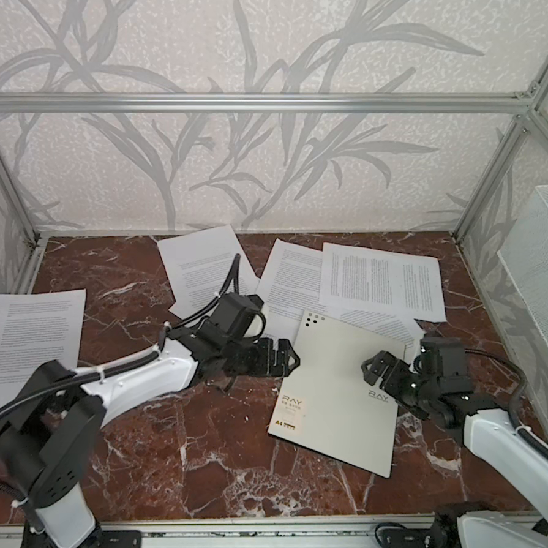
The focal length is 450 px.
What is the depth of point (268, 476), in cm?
84.4
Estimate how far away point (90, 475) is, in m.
0.842
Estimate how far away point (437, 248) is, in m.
1.222
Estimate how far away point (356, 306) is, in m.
1.098
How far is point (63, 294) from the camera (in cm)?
110.7
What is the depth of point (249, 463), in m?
0.858
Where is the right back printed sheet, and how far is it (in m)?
(408, 285), 1.138 m
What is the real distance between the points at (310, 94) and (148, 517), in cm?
89.6
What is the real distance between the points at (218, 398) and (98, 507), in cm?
29.7
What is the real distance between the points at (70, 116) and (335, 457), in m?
0.903
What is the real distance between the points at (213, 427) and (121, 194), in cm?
63.4
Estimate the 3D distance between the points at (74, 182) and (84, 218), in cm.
12.1
